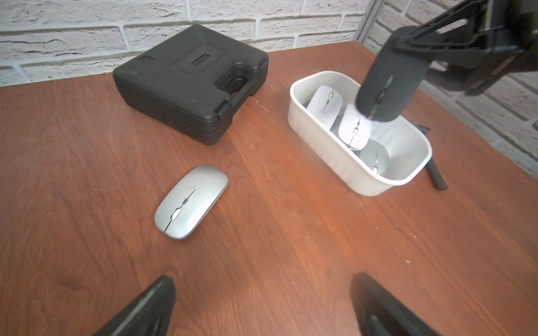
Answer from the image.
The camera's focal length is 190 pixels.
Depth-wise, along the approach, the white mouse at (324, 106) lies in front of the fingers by 30.5 cm.
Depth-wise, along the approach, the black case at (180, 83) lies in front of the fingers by 27.2 cm.
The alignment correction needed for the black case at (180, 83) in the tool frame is 13.8 cm to the left and 7.1 cm up.
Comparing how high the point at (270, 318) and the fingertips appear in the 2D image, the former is lower.
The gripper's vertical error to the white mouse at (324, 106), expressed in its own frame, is 3.1 cm up.
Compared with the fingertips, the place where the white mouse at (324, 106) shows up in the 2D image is higher.
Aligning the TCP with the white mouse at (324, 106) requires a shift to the right.
